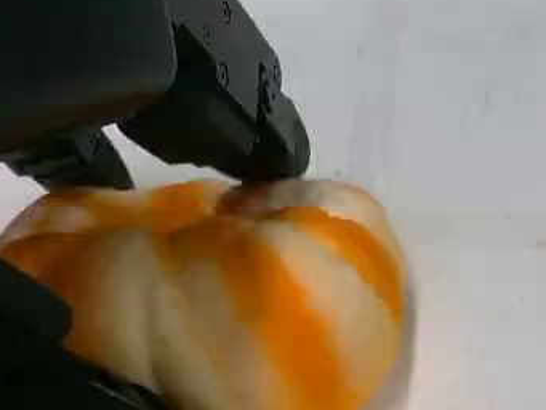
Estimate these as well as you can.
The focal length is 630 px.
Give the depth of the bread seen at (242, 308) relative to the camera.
Looks like 5.1 inches.
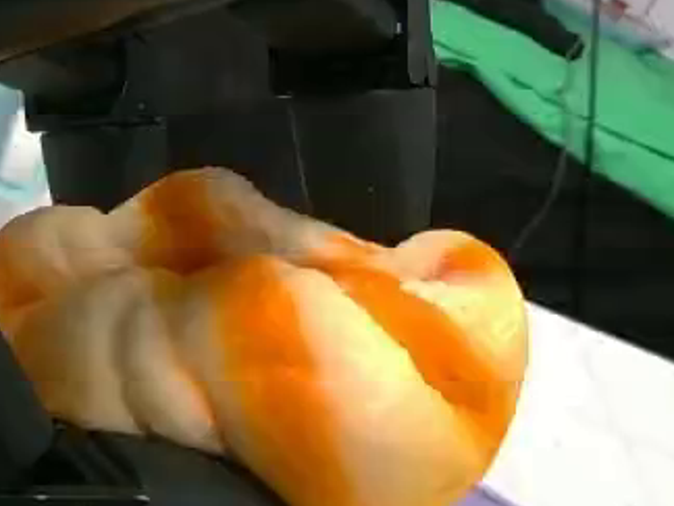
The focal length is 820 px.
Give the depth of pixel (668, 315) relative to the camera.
Looks like 30.4 inches.
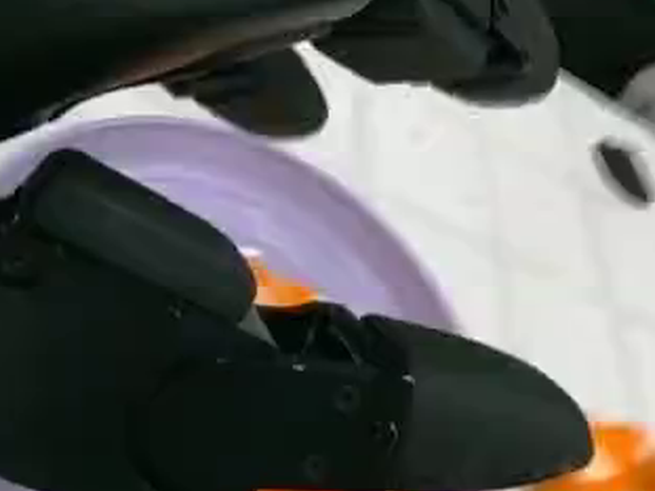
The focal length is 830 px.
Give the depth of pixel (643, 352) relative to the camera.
Looks like 18.2 inches.
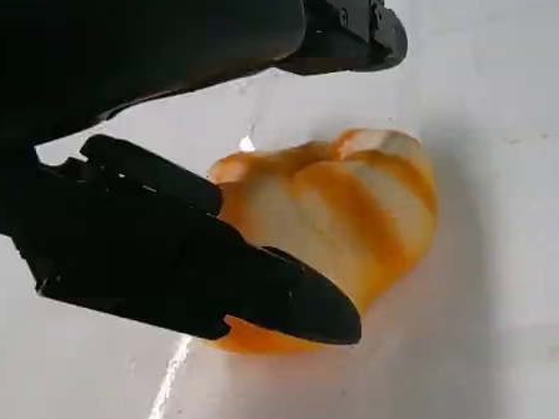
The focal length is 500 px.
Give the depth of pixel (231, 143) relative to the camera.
Looks like 11.7 inches.
